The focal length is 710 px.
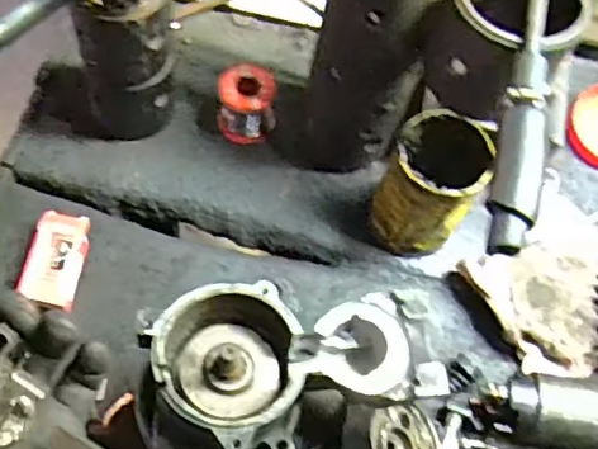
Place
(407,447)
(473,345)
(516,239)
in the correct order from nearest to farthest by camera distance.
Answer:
(516,239) → (407,447) → (473,345)

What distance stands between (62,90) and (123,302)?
214 millimetres

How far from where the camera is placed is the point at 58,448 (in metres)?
0.292

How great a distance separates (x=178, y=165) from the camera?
0.642 m

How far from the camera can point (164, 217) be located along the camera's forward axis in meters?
0.656

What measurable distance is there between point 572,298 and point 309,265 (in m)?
0.218

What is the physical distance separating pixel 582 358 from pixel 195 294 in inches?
13.65

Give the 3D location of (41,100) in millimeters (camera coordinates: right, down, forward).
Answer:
(-242, -116, 657)

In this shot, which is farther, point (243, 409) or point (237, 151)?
point (237, 151)

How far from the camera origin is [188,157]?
64.4cm

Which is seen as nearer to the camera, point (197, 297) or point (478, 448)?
point (197, 297)

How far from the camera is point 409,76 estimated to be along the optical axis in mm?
561

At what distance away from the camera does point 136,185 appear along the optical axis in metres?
0.641

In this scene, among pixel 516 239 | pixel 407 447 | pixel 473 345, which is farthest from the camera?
pixel 473 345

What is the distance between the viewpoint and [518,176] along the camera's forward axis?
0.411 metres

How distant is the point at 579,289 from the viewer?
622 millimetres

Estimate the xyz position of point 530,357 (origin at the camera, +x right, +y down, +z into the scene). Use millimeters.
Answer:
(187, 109, 594)

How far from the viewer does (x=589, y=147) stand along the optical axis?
0.686 meters

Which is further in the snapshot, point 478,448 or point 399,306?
point 478,448

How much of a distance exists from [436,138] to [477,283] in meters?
0.124

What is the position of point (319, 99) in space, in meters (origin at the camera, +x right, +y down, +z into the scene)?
(0.016, -0.102, 0.596)

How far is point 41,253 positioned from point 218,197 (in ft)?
0.539

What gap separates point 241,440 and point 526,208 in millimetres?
202
